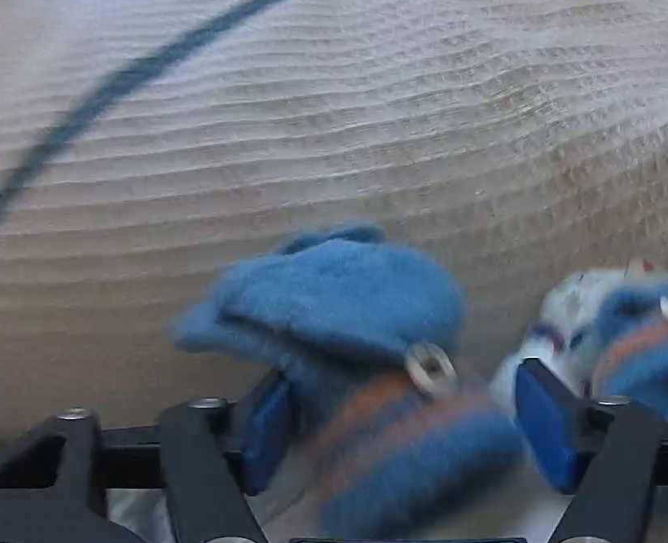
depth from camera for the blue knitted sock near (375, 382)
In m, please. 0.129 meters.
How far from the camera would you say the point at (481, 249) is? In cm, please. Around 22.3 centimeters.
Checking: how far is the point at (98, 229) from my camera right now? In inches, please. The point at (98, 229) sits about 8.9 inches away.
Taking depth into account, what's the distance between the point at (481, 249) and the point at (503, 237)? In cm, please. They're about 1.0 centimeters apart.
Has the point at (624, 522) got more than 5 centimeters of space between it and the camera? yes
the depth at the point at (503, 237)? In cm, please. Depth: 22.3 centimeters.
